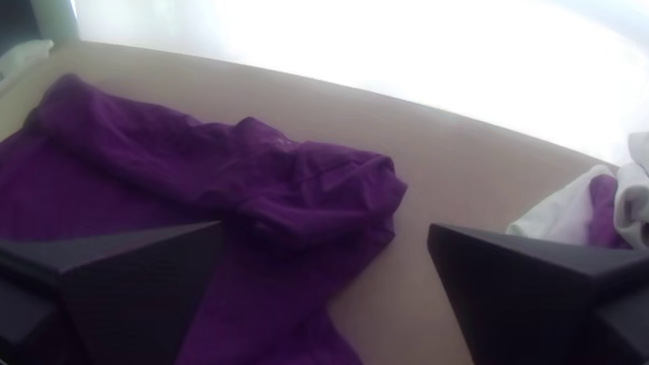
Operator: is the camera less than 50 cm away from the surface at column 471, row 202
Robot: yes
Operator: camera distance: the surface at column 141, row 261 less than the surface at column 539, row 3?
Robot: yes
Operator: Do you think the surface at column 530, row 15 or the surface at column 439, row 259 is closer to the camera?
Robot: surface at column 439, row 259
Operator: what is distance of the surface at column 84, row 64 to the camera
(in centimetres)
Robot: 50.3
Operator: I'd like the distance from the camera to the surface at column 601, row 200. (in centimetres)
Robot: 21.0
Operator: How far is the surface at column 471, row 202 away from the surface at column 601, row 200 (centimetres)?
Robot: 13.2
